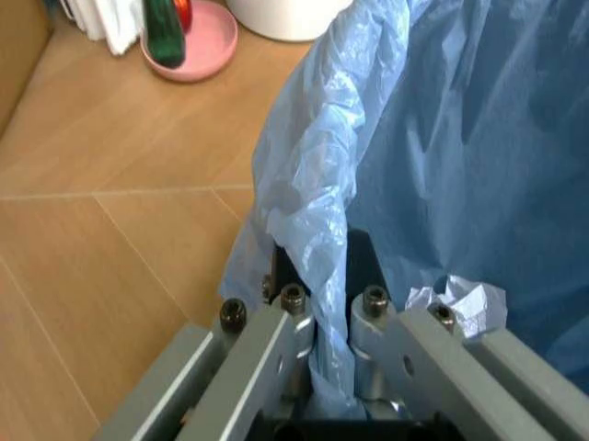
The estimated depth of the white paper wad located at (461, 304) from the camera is 22.4 cm.
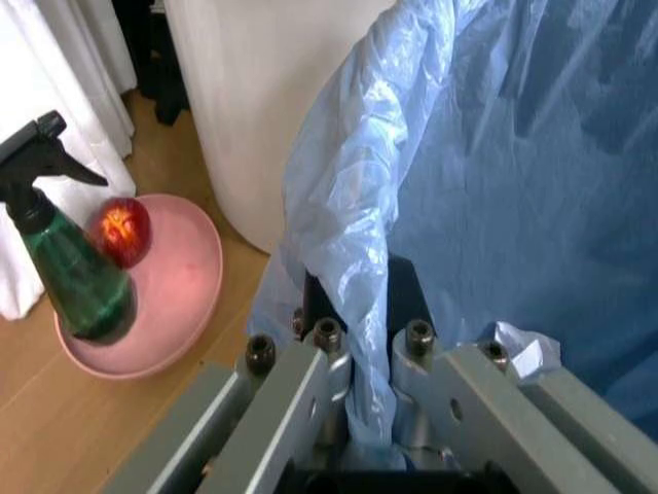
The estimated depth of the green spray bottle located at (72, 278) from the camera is 35.1 cm.
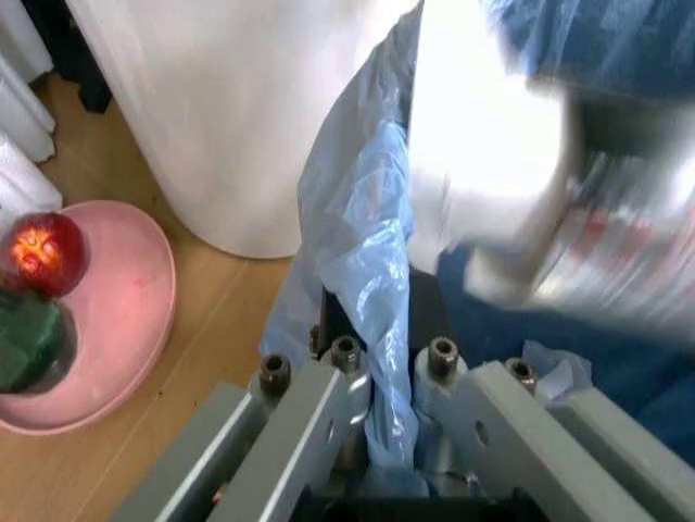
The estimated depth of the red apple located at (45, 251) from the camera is 35.8 cm.
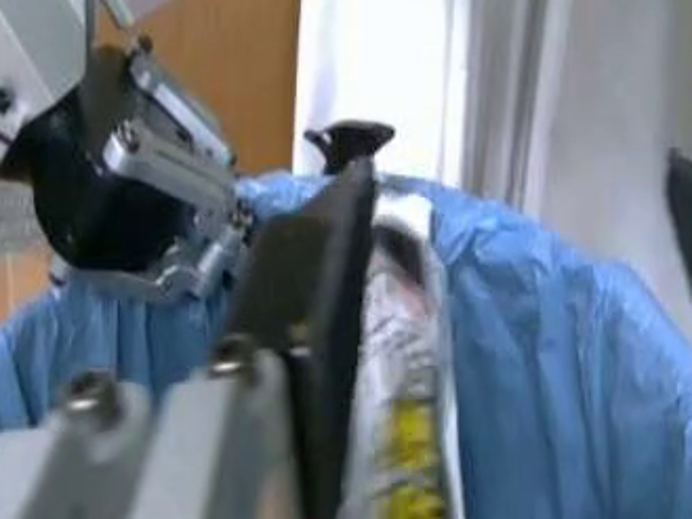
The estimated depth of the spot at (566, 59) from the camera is 39.1 cm.
